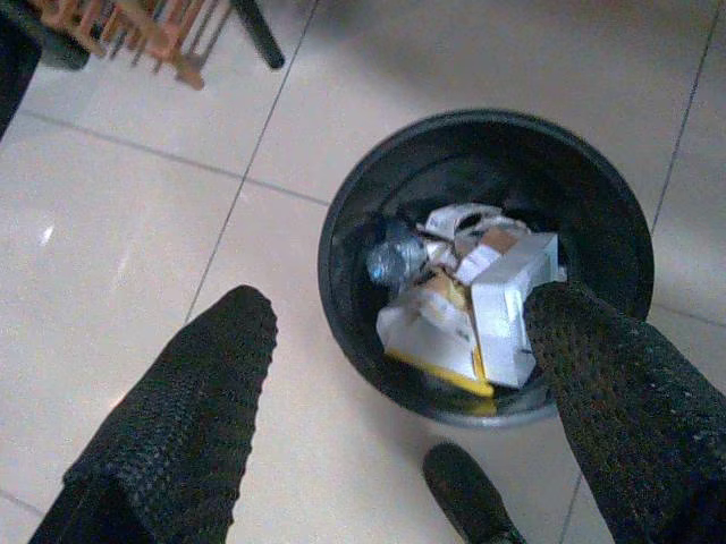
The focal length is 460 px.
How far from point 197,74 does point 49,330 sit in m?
0.45

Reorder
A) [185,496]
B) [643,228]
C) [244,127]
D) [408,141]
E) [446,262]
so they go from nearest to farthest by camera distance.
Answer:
1. [185,496]
2. [643,228]
3. [408,141]
4. [446,262]
5. [244,127]

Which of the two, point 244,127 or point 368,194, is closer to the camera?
point 368,194

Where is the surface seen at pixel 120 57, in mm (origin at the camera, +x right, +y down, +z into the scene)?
(-403, -349, 731)

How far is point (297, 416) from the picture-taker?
59.6 cm

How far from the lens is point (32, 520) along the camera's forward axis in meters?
0.64

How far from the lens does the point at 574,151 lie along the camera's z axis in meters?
0.35

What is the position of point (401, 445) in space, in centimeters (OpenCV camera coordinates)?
(3.8, 21.6, 57.2)

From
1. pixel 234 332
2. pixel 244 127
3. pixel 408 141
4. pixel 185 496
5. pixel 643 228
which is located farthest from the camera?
pixel 244 127

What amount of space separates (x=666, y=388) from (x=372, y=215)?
0.39 metres

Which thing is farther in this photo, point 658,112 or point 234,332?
point 658,112

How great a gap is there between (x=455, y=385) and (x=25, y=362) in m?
0.65

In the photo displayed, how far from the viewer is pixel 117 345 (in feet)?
2.16

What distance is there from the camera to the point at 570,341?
0.284 ft

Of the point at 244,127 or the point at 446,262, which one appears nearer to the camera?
the point at 446,262

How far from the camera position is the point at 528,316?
0.350 ft

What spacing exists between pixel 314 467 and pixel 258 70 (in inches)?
22.44

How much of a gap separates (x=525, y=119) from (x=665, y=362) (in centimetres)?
32.4

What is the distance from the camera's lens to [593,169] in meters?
0.35

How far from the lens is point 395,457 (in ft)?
1.87

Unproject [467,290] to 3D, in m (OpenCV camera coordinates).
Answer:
(0.091, 0.016, 0.432)

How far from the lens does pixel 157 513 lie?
5.7cm

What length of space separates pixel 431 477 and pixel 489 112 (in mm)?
414
